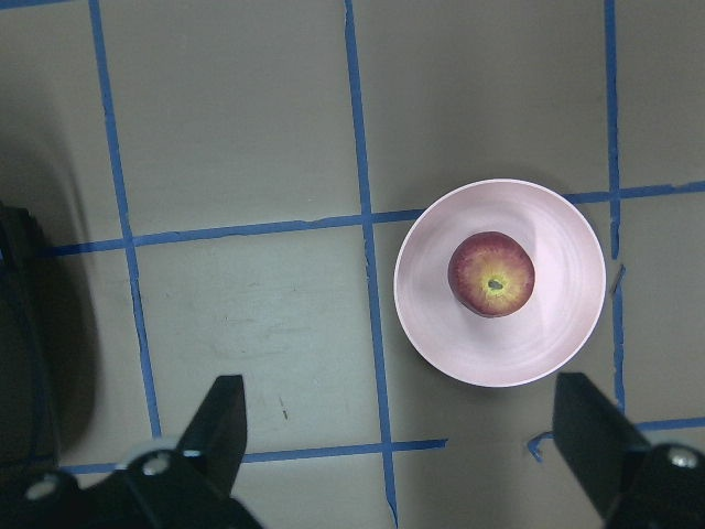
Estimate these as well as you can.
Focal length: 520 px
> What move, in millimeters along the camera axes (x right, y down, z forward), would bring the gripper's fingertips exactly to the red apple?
(98, -29, 279)
